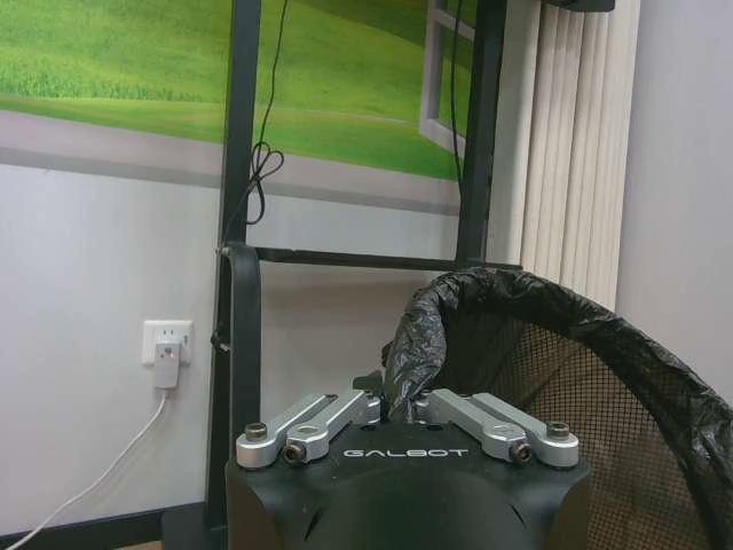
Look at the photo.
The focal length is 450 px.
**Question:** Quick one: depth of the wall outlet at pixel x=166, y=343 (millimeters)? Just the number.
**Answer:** 838

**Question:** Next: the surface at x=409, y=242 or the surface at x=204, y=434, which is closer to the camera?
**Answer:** surface at x=204, y=434

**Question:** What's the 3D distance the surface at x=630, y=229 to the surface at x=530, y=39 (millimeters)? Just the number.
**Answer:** 549

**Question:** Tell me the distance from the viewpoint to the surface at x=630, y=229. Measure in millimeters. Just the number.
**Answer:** 1178

